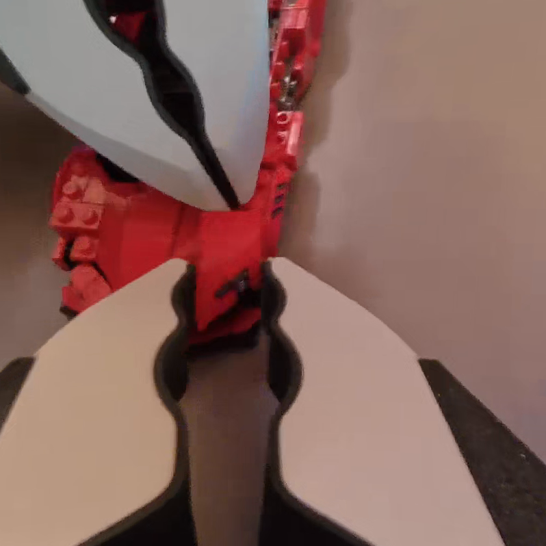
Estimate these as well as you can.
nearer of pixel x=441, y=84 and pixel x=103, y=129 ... pixel x=103, y=129
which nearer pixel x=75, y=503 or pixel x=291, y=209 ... pixel x=75, y=503
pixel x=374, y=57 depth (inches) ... 7.8
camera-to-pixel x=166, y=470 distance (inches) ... 2.8
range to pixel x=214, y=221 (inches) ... 5.8
